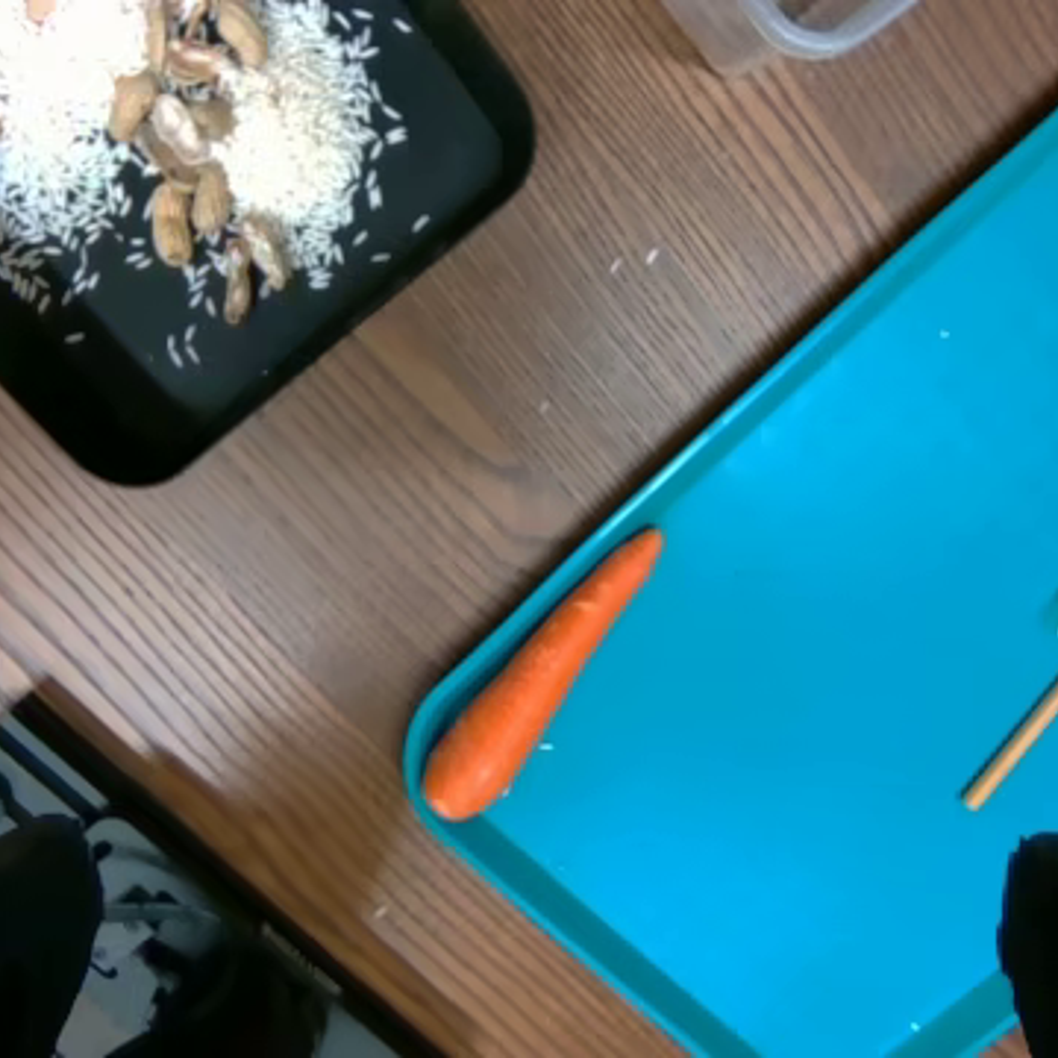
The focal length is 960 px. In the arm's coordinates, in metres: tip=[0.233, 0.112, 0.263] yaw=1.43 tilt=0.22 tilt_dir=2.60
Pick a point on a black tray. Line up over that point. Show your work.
Black tray: at (133, 407)
Going straight down, the gripper lands at: (489, 439)
Offset right in the picture ≈ -0.128 m
Offset up in the picture ≈ 0.012 m
Picture right, in the arm's axes = (cos(yaw), sin(yaw)) = (cos(1.43), sin(1.43)) = (0.140, 0.990)
Picture up, in the arm's axes = (-sin(yaw), cos(yaw)) = (-0.990, 0.140)
Move = offset right · picture right + offset up · picture up = -0.128 · (0.140, 0.990) + 0.012 · (-0.990, 0.140) = (-0.030, -0.125) m
Target = tip + move = (0.233, 0.112) + (-0.030, -0.125) = (0.203, -0.013) m
Length of the move = √((-0.030)² + (-0.125)²) = 0.129 m
Lined up before moving (within 0.02 m)? 0.129 ≥ 0.02, so no
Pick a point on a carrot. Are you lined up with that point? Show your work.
Carrot: at (480, 753)
Going straight down, the gripper lands at: (489, 439)
Offset right in the picture ≈ -0.005 m
Offset up in the picture ≈ -0.116 m
Picture right, in the arm's axes = (cos(yaw), sin(yaw)) = (cos(1.43), sin(1.43)) = (0.140, 0.990)
Picture up, in the arm's axes = (-sin(yaw), cos(yaw)) = (-0.990, 0.140)
Move = offset right · picture right + offset up · picture up = -0.005 · (0.140, 0.990) + (-0.116) · (-0.990, 0.140) = (0.114, -0.021) m
Target = tip + move = (0.233, 0.112) + (0.114, -0.021) = (0.347, 0.091) m
Length of the move = √(0.114² + (-0.021)²) = 0.116 m
Lined up (within 0.02 m)? 0.116 ≥ 0.02, so no
